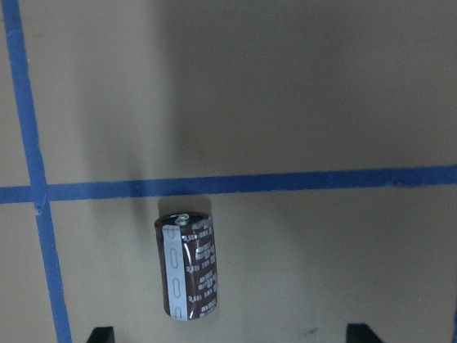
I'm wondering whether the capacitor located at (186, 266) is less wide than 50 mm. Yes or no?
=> Yes
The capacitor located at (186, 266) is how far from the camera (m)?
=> Roughly 0.188 m from the viewpoint.
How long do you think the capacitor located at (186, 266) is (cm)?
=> Around 5.7 cm, longest side.
